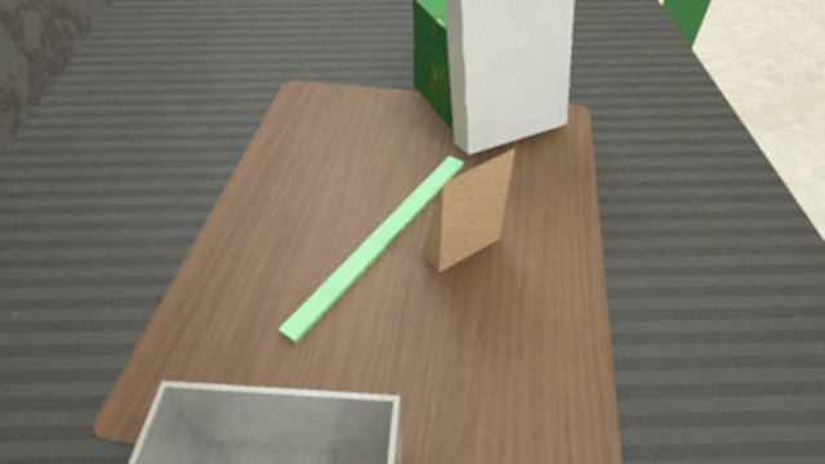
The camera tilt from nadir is 42 degrees.
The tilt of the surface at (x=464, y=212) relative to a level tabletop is 90 degrees.
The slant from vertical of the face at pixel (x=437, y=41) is 0 degrees.
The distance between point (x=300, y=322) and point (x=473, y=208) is 0.134 m.
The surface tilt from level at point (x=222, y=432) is 90 degrees.
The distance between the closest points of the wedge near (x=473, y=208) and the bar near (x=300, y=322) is 0.024 m.
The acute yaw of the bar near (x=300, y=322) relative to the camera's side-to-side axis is 55 degrees.
